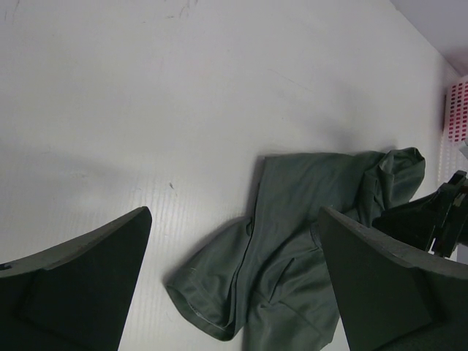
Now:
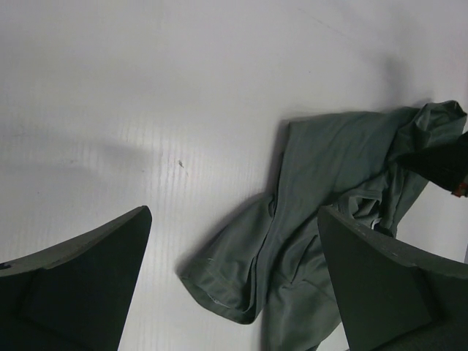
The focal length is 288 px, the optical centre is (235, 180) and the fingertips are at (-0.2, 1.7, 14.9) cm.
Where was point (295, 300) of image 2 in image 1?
[274, 321]
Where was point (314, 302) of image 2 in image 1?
[293, 326]
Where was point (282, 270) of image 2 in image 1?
[260, 289]
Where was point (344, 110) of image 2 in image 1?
[315, 151]
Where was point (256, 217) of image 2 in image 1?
[235, 236]
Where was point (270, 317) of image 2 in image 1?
[251, 337]
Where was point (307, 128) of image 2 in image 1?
[279, 162]
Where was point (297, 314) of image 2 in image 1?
[277, 337]
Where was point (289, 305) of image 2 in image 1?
[268, 326]
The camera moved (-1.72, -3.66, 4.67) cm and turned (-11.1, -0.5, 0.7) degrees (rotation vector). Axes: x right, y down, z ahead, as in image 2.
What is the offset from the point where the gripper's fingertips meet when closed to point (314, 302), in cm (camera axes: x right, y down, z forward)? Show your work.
Match in image 1: (293, 326)
Lens distortion: small
Corrected for the turn = (293, 326) rotated by (11.1, 0.5, -0.7) degrees = (293, 261)
Shift in y = 261 - 302 = -41 px
Pixels from centre = 261 - 180 = 81 px
Depth = (focal length * move down - pixels from centre * move ahead) / shift = (288 * (-3.66) - 81 * 4.67) / (-41) = (-1054.08 - 378.27) / (-41) = -1432.35 / (-41) = 34.9 cm
Right of the camera: about 9.7 cm
Down from the camera: about 14.9 cm
From the fingertips = (right, down, depth) - fingertips = (9.7, 14.9, 34.9) - (-0.2, 1.7, 14.9) = (9.9, 13.2, 20.0) cm
Would the fingertips close on that exact spot? no
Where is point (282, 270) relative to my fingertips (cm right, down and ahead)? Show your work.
Match in image 1: (260, 289)
Lens distortion: small
Corrected for the turn = (260, 289) rotated by (11.1, 0.5, -0.7) degrees = (262, 229)
Shift in y = 229 - 270 = -41 px
Pixels from centre = 229 - 180 = 49 px
Depth = (focal length * move down - pixels from centre * move ahead) / shift = (288 * (-3.66) - 49 * 4.67) / (-41) = (-1054.08 - 228.83) / (-41) = -1282.91 / (-41) = 31.3 cm
Right of the camera = (x - centre x) * depth / focal length = (282 - 235) * 31.3 / 288 = 5.1 cm
Down from the camera = (y - centre y) * depth / focal length = (270 - 180) * 31.3 / 288 = 9.8 cm
From the fingertips = (right, down, depth) - fingertips = (5.1, 9.8, 31.3) - (-0.2, 1.7, 14.9) = (5.3, 8.1, 16.4) cm
Would the fingertips close on that exact spot? no
